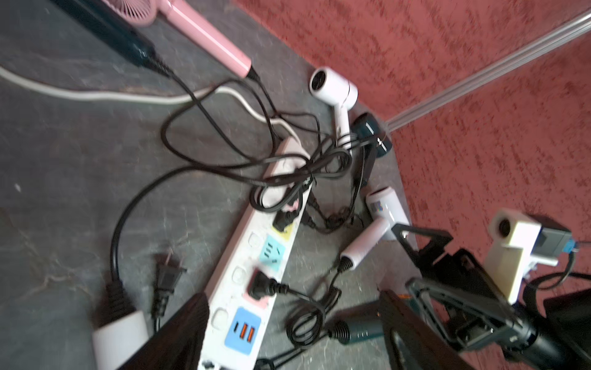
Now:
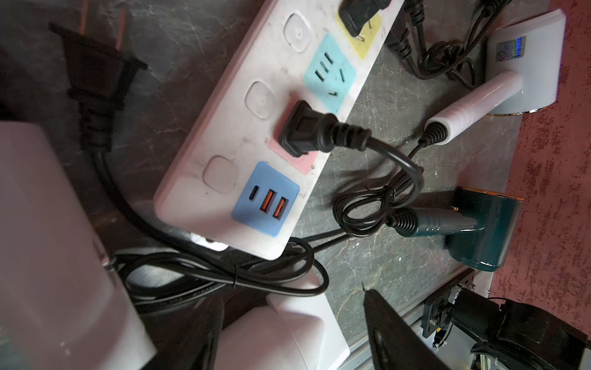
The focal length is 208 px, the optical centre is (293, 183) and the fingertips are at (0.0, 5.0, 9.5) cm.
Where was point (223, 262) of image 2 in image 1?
out of view
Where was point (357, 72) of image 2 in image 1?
[285, 247]
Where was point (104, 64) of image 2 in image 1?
[173, 276]
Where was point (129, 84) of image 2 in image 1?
[178, 280]
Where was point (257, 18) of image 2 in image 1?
[235, 235]
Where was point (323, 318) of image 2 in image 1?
out of view
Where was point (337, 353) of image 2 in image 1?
out of view
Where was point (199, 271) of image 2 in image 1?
out of view
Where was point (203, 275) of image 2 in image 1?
out of view
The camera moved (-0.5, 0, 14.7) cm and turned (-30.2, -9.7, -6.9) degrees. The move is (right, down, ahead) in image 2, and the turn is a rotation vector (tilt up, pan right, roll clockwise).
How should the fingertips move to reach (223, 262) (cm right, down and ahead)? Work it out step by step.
In image 1: out of view, so can't triangulate
Depth ≈ 13.2 cm
Right of the camera ≈ -4.4 cm
Down from the camera ≈ 4.7 cm
Offset = (right, down, depth) - fingertips = (-4.4, 4.7, 13.2) - (0.0, 5.0, 9.5) = (-4.4, -0.3, 3.7) cm
If I closed now, would that point be between the fingertips? no
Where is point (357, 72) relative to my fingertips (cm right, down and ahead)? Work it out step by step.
In image 1: (285, 247)
Lens distortion: small, but non-square pixels can throw off triangulation
Depth ≈ 14.4 cm
Right of the camera ≈ 4.4 cm
Down from the camera ≈ -7.2 cm
Offset = (right, down, depth) - fingertips = (4.4, -7.2, 14.4) - (0.0, 5.0, 9.5) = (4.4, -12.2, 4.9) cm
If I closed now, would that point be between the fingertips? no
